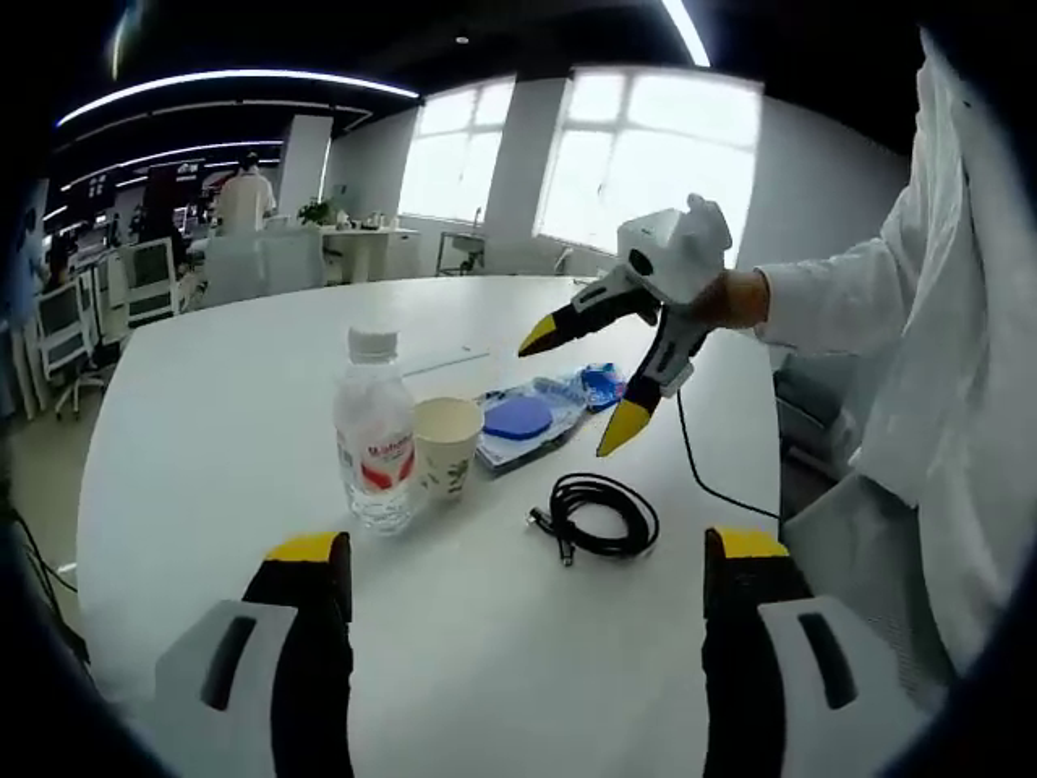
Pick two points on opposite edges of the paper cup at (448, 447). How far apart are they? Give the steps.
Physical span: about 9.5 cm
Endpoints: (448, 397), (448, 498)
Apparent span = 498 - 397 = 101 px
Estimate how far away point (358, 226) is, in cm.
294.0
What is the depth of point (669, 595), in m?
0.244
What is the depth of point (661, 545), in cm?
30.0
